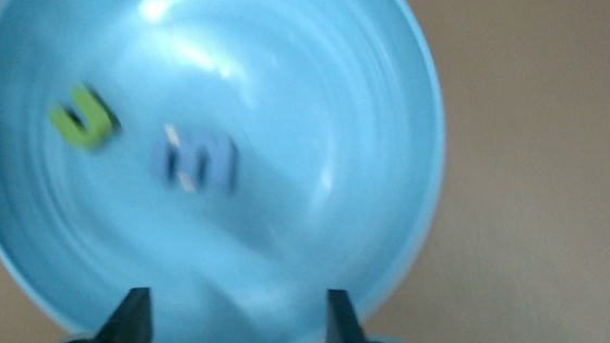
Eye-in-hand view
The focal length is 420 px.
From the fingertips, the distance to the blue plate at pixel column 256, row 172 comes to 0.066 meters.
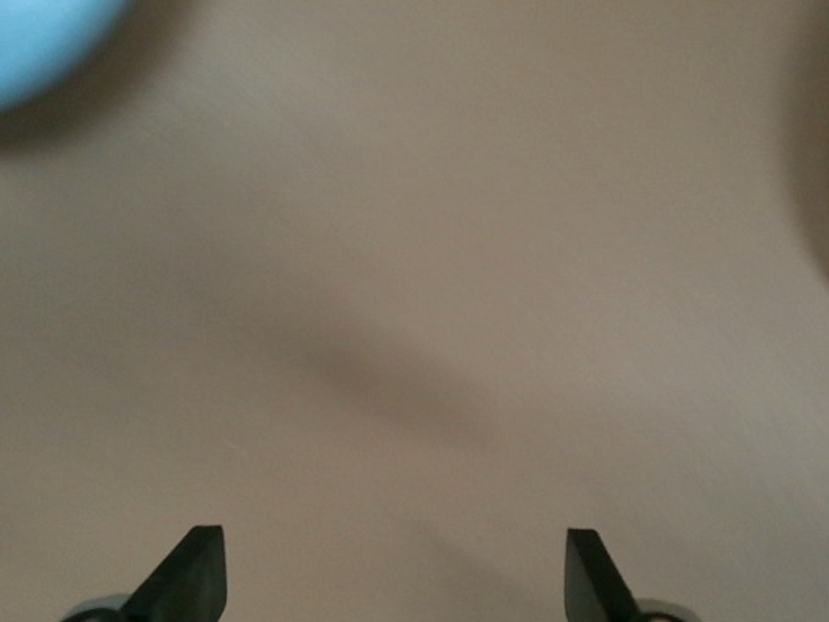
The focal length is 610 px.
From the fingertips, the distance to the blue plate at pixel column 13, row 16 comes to 0.237 meters.
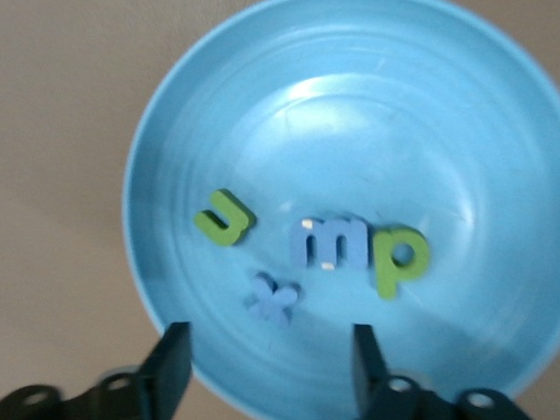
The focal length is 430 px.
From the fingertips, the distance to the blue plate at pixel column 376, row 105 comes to 0.116 meters.
